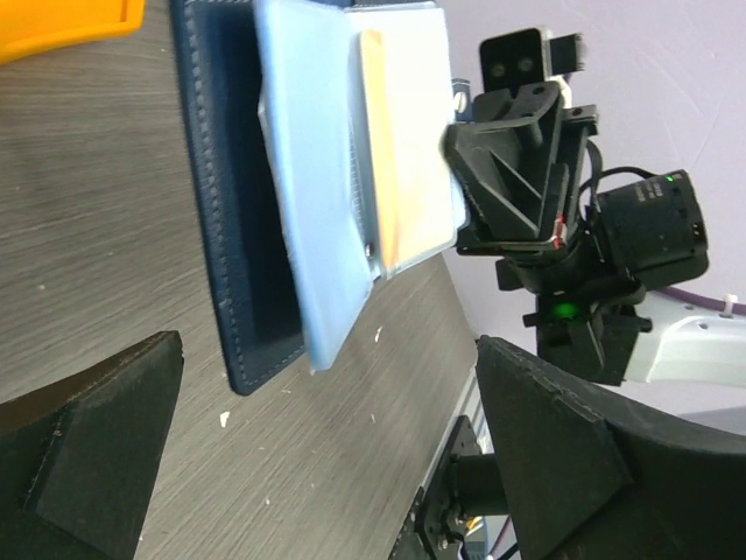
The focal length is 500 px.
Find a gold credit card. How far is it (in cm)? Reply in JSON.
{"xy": [407, 96], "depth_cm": 19.3}
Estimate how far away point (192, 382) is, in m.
0.300
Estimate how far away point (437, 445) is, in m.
0.559
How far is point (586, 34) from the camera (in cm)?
62.6
